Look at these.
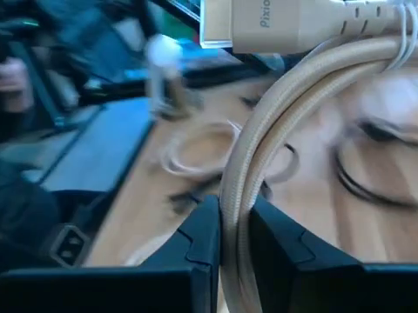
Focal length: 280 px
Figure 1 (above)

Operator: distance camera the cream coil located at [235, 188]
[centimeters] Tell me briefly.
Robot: Roughly 9.1cm from the viewpoint.
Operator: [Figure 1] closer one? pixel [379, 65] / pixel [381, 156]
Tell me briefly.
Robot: Going with pixel [379, 65].
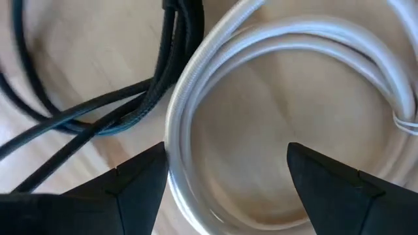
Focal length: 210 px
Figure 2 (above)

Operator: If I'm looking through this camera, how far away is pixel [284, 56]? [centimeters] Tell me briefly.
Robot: Somewhere near 11.0cm.
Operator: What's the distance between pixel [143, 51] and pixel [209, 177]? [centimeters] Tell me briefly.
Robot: ~7.9cm
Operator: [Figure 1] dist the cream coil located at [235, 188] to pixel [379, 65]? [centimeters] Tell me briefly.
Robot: About 6.1cm apart.
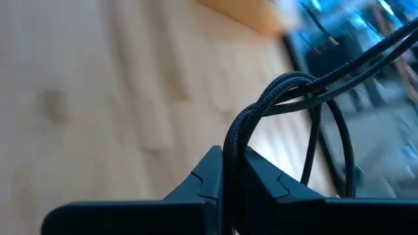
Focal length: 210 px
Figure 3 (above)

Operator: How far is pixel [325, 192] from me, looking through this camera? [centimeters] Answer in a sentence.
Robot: The depth is 45.5cm.
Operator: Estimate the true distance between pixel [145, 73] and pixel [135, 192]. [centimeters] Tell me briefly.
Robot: ~13.5cm
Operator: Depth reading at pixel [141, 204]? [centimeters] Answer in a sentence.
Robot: It's 3.6cm away.
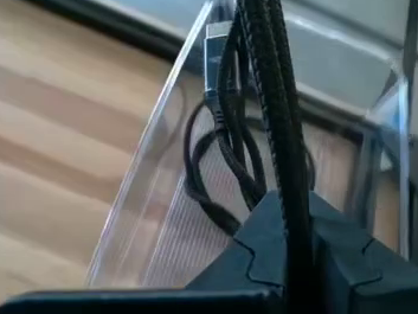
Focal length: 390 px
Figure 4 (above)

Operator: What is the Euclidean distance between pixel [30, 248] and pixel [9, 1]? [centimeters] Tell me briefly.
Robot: Roughly 22.7cm in a straight line.
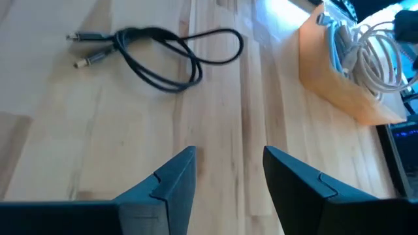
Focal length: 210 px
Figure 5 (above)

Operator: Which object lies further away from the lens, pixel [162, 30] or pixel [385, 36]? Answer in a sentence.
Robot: That would be pixel [385, 36].
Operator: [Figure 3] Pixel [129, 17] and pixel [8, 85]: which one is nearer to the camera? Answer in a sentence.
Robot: It looks like pixel [8, 85] is nearer.
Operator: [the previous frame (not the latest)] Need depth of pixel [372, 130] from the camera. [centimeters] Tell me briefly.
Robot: Depth: 34.6cm.
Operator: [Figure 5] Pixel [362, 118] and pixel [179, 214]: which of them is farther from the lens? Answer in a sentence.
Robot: That would be pixel [362, 118].
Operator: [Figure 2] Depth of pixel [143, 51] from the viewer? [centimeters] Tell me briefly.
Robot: Close to 11.0cm.
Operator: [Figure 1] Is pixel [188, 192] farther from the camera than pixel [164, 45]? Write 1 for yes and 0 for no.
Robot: 0
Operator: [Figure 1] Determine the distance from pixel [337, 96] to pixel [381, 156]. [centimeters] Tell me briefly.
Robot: Around 16.1cm, point to point.
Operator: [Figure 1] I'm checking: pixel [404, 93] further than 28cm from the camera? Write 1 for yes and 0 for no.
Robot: 1
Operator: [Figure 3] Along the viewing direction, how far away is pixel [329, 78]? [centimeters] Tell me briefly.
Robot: Roughly 11.3cm from the viewpoint.
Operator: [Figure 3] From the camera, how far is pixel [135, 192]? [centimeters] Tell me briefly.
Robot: Approximately 20.8cm.
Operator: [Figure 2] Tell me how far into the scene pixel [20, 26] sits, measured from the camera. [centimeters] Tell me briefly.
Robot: 10.6cm from the camera.
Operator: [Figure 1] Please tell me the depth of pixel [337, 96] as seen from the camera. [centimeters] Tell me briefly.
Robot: Around 49.9cm.
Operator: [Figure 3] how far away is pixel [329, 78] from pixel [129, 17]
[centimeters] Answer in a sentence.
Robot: That's roughly 24.7cm.
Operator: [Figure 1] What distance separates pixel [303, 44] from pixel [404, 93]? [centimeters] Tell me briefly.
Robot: approx 47.7cm
